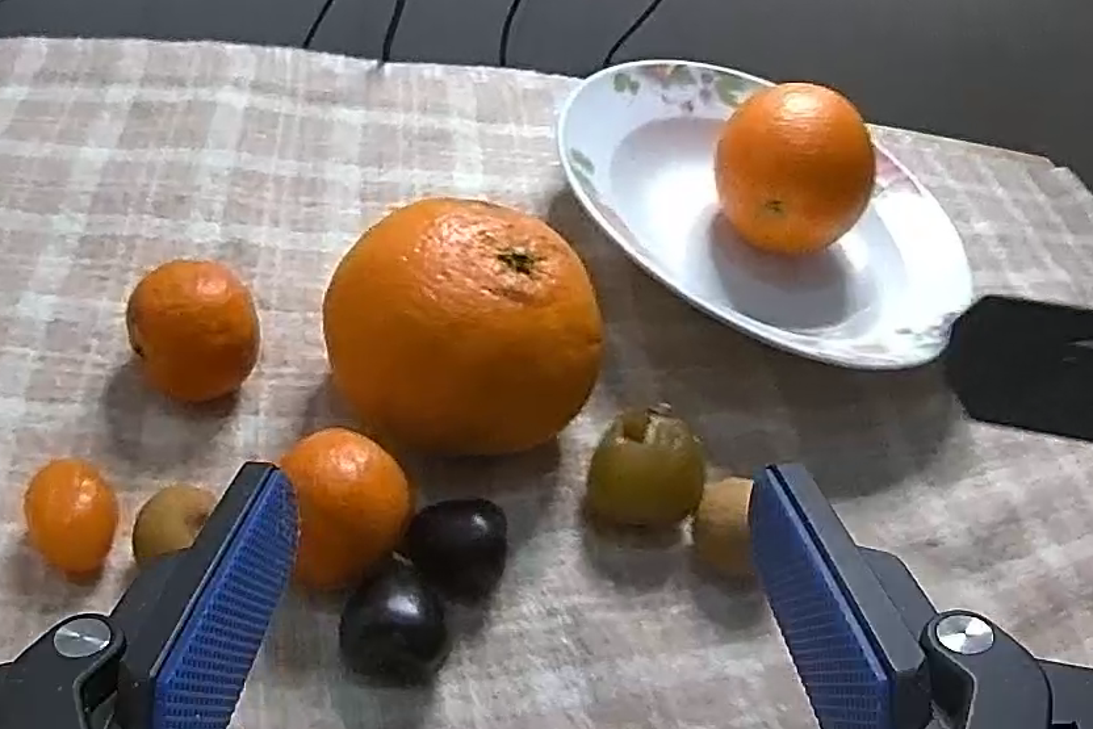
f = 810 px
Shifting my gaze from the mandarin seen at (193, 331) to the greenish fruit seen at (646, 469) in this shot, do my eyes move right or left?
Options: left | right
right
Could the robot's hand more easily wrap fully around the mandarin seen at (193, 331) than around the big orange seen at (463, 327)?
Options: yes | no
yes
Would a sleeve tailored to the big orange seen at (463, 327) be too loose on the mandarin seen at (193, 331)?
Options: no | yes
yes
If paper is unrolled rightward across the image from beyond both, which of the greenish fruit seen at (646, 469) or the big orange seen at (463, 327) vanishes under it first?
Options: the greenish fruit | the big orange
the big orange
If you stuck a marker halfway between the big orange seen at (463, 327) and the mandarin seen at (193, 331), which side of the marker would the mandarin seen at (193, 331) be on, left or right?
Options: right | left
left
